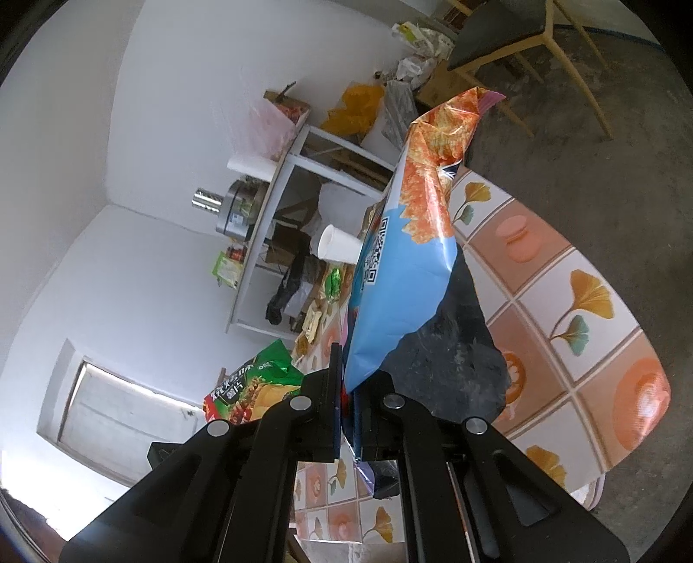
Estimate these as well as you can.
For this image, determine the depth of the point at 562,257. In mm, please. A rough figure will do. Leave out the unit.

170

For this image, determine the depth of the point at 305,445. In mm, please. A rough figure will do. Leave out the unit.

70

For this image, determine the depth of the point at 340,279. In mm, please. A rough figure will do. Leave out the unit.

586

